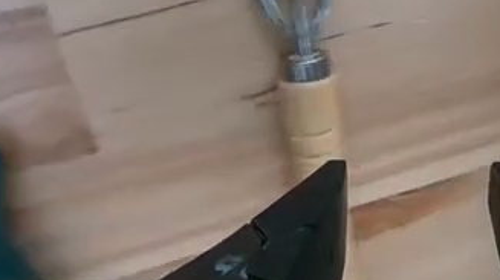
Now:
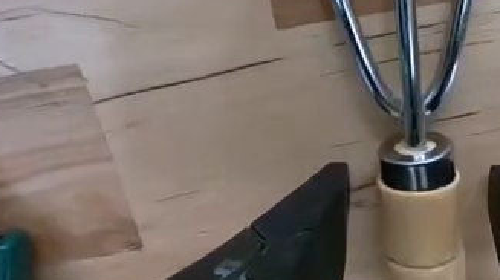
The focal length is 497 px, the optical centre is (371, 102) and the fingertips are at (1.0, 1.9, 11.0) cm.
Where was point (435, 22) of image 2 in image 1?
out of view
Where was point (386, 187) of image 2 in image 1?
[284, 83]
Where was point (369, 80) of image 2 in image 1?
[271, 11]
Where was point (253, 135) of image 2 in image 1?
[184, 56]
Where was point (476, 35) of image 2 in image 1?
out of view
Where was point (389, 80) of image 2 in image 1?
[283, 12]
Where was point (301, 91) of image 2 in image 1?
[219, 21]
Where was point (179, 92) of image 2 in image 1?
[127, 26]
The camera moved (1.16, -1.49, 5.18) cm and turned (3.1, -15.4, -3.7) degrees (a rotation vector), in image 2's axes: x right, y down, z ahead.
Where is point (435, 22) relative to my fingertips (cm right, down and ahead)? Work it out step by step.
Match in image 1: out of view, so can't triangulate
Depth ≈ 10.4 cm
Right of the camera = (x − centre x) × depth ÷ focal length = (435 − 371) × 10.4 ÷ 497 = 1.3 cm
Down from the camera = (y − centre y) × depth ÷ focal length = (22 − 102) × 10.4 ÷ 497 = -1.7 cm
Offset = (right, down, depth) − fingertips = (1.3, -1.7, 10.4) − (1.0, 1.9, 11.0) = (0.3, -3.6, -0.6) cm
Would closing now pinch that exact spot? no
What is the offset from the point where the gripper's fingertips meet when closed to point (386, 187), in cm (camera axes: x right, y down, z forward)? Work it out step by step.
Match in image 1: (284, 83)
Lens distortion: small
With the camera's turn undone = (284, 83) rotated by (-3.1, 15.4, 3.7) degrees = (419, 109)
Disparity in y = 109 − 187 = -78 px
Pixels from centre = 109 − 102 = 7 px
Depth = (focal length × move down − pixels from centre × move ahead) ÷ disparity = (497 × (-1.49) − 7 × 5.18) ÷ (-78) = (-740.53 − 36.26) ÷ (-78) = -776.79 ÷ (-78) = 10.0 cm
Right of the camera = (x − centre x) × depth ÷ focal length = (386 − 371) × 10.0 ÷ 497 = 0.3 cm
Down from the camera = (y − centre y) × depth ÷ focal length = (187 − 102) × 10.0 ÷ 497 = 1.7 cm
Offset = (right, down, depth) − fingertips = (0.3, 1.7, 10.0) − (1.0, 1.9, 11.0) = (-0.7, -0.2, -1.0) cm
Would closing now pinch that exact spot? yes
